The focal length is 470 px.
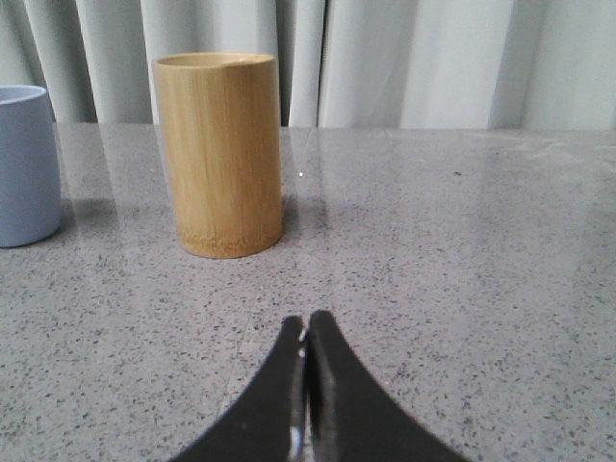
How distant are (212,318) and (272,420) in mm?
207

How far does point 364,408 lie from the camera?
0.07 metres

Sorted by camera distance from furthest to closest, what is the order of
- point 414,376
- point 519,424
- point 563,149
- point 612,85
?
1. point 612,85
2. point 563,149
3. point 414,376
4. point 519,424

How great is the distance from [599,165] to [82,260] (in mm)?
510

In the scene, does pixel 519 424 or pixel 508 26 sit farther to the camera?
pixel 508 26

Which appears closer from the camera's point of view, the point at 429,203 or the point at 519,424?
the point at 519,424

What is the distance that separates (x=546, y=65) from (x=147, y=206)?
0.56m

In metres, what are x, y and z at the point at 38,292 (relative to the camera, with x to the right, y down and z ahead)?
(-0.165, 0.045, 0.296)

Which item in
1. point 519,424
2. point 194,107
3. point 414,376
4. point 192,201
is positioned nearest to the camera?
point 519,424

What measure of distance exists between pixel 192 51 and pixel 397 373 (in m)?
0.58

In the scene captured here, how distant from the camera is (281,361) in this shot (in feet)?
0.29

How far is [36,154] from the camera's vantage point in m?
0.33

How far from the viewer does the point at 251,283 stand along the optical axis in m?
0.30

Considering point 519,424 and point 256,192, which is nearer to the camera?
point 519,424

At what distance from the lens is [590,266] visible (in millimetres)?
320

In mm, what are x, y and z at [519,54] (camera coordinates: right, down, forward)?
(283, -218, 631)

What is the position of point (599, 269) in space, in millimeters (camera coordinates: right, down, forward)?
(194, 32, 316)

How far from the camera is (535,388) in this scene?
22.1 centimetres

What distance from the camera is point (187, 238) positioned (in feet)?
1.09

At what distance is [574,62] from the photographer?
0.64 meters

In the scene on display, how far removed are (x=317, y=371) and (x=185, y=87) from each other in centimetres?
23.2

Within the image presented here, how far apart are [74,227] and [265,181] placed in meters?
0.17

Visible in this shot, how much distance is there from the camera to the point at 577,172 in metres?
0.49
